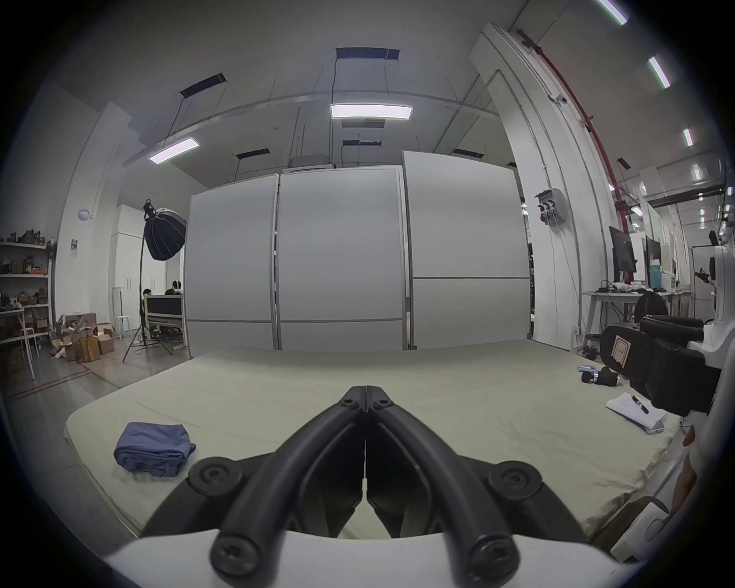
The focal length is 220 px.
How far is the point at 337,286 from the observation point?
160.8 centimetres

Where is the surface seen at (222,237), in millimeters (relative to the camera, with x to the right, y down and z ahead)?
(-1231, -494, 1550)

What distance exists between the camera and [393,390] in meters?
0.708

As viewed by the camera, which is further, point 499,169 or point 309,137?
point 309,137

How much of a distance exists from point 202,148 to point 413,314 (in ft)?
26.286

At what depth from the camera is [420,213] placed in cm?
161.0

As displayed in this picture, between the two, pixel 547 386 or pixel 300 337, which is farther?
pixel 300 337

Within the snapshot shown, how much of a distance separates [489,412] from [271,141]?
7.731 meters

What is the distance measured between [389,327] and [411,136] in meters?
6.709

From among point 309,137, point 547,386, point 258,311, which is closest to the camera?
point 547,386

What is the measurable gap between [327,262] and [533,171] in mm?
2789

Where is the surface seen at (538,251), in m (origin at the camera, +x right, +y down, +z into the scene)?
(2.101, -0.541, 2.115)

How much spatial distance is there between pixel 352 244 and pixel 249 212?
924 millimetres

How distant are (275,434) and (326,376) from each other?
1.332 ft

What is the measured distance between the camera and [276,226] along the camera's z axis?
1584mm

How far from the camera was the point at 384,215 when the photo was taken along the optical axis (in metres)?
1.613

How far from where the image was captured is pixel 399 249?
1.621 metres

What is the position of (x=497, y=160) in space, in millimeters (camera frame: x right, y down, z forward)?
(4843, -5023, 6158)

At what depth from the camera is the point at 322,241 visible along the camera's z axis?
1597mm

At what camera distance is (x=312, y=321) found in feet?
5.260

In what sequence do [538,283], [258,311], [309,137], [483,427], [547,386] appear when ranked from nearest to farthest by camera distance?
1. [483,427]
2. [547,386]
3. [258,311]
4. [538,283]
5. [309,137]

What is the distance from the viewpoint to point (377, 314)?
5.329ft

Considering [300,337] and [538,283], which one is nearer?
[300,337]
